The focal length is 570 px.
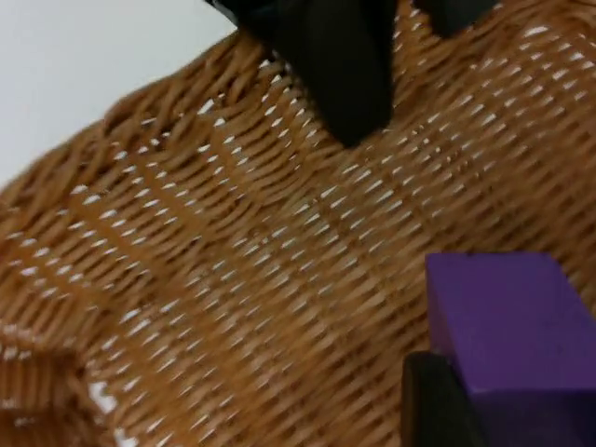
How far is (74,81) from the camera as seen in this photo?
1.283ft

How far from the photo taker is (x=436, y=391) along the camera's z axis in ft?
0.313

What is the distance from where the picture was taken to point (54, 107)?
392 millimetres

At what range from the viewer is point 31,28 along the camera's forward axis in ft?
1.326

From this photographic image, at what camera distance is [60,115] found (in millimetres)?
390

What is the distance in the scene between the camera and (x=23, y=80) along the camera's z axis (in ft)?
1.305

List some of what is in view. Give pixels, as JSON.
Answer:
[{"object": "block", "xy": [507, 327]}]

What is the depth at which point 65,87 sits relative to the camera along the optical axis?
1.293 feet

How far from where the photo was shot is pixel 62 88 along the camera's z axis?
396 mm
